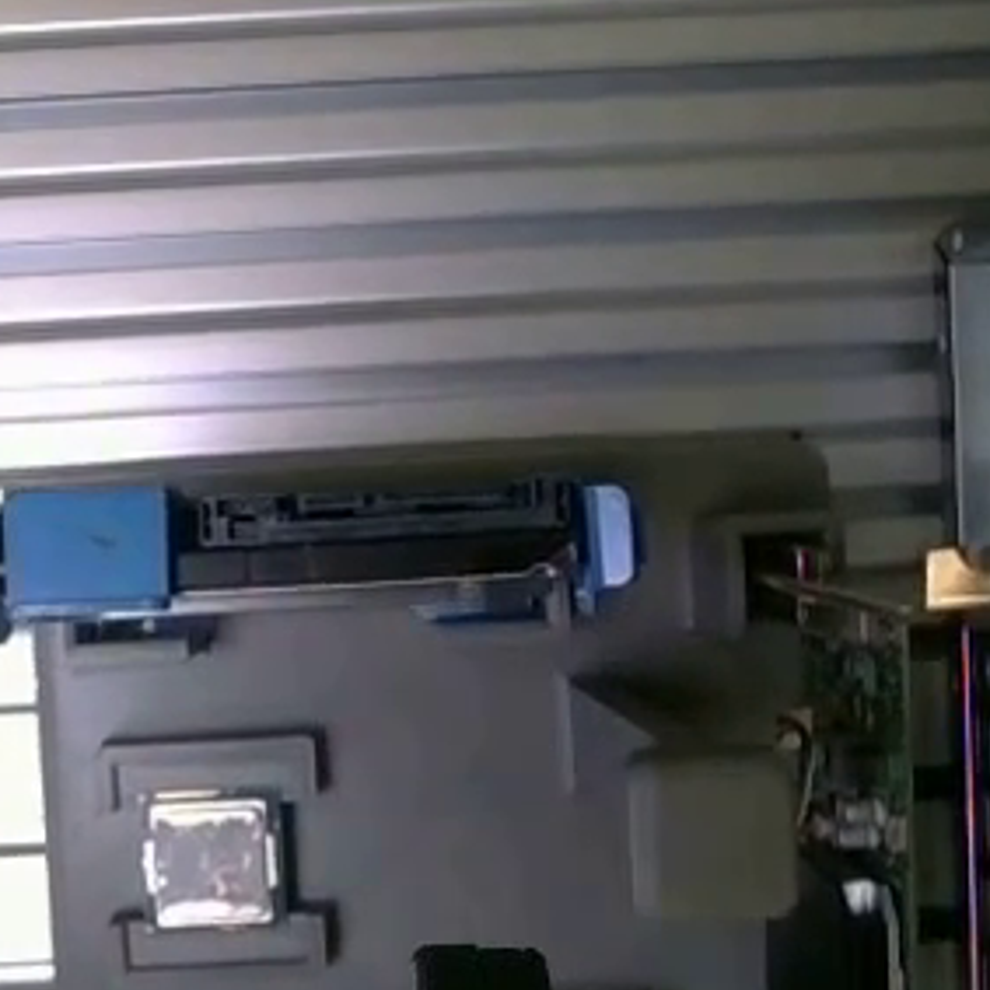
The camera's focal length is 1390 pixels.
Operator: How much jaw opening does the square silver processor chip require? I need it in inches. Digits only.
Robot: 1.4
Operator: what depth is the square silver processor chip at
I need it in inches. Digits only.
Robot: 14.2
